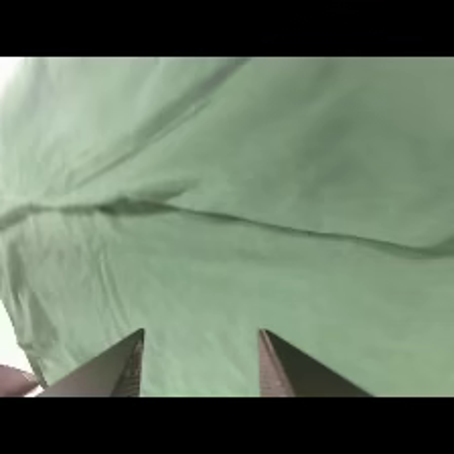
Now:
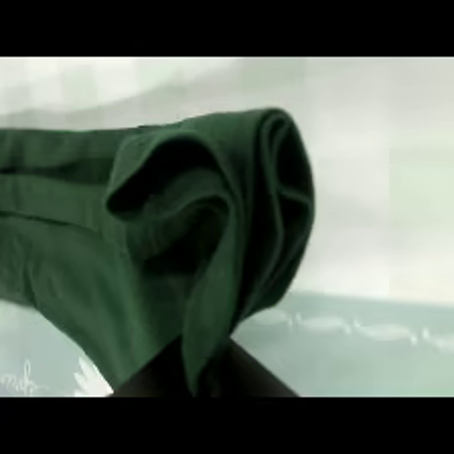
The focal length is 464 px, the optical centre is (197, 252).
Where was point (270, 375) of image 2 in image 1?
on the gripper
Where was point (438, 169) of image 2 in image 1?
out of view
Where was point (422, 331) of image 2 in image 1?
out of view
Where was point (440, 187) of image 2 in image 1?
out of view
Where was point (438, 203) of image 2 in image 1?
out of view
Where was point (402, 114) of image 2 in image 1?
out of view
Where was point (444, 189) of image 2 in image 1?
out of view
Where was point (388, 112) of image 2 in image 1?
out of view
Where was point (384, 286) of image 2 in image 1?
out of view
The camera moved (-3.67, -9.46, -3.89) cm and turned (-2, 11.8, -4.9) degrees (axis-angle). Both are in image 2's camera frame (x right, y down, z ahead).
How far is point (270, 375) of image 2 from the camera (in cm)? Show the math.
In image 1: it moves with the camera, so can't triangulate
Depth by eye ≈ 14.5 cm
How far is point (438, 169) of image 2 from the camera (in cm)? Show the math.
In image 1: out of view, so can't triangulate
Depth by eye ≈ 21.8 cm
